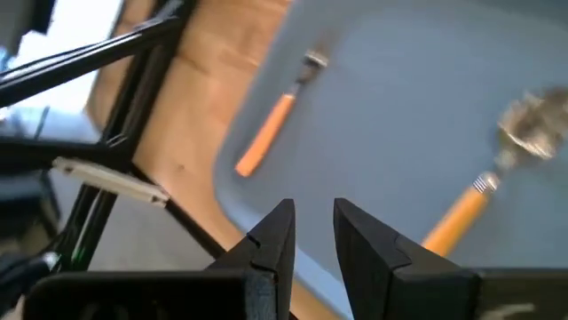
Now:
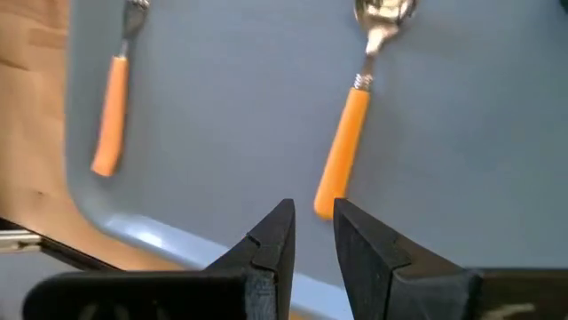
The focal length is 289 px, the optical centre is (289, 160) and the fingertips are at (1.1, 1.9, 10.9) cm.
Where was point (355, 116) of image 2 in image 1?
[467, 211]
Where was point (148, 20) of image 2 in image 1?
[320, 76]
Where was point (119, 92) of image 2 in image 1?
[278, 118]
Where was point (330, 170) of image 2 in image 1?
[431, 243]
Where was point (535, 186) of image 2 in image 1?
out of view
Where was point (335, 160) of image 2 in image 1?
[438, 238]
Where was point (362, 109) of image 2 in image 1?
[476, 206]
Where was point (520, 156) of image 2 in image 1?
out of view
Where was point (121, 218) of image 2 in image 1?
[244, 211]
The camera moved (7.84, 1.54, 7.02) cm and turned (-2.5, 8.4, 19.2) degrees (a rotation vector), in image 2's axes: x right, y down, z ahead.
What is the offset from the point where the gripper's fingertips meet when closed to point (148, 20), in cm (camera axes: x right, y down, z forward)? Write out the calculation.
Same point in image 1: (320, 76)
Lens distortion: small
With the camera's turn undone = (320, 76) rotated by (2.5, -8.4, -19.2) degrees = (246, 64)
Parallax in x = 246 - 148 = 98 px
Pixels from centre = 246 - 289 = -43 px
Depth = (focal length · move right - pixels from centre · move ahead) / parallax = (289 · 7.84 - (-43) · 7.02) / 98 = (2265.76 - (-301.86)) / 98 = 2567.62 / 98 = 26.2 cm
Right of the camera ≈ -13.0 cm
Down from the camera ≈ -12.9 cm
From the fingertips = (right, down, depth) - fingertips = (-13.0, -12.9, 26.2) - (1.1, 1.9, 10.9) = (-14.1, -14.8, 15.3) cm
Would the fingertips close on that exact spot? no
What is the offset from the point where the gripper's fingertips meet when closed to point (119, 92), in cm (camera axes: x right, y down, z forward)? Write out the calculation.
Same point in image 1: (278, 118)
Lens distortion: small
With the camera's turn undone = (278, 118) rotated by (2.5, -8.4, -19.2) degrees = (220, 118)
Parallax in x = 220 - 119 = 101 px
Pixels from centre = 220 - 289 = -69 px
Depth = (focal length · move right - pixels from centre · move ahead) / parallax = (289 · 7.84 - (-69) · 7.02) / 101 = (2265.76 - (-484.38)) / 101 = 2750.14 / 101 = 27.2 cm
Right of the camera ≈ -16.2 cm
Down from the camera ≈ -6.5 cm
From the fingertips = (right, down, depth) - fingertips = (-16.2, -6.5, 27.2) - (1.1, 1.9, 10.9) = (-17.3, -8.4, 16.3) cm
Would the fingertips close on that exact spot? no
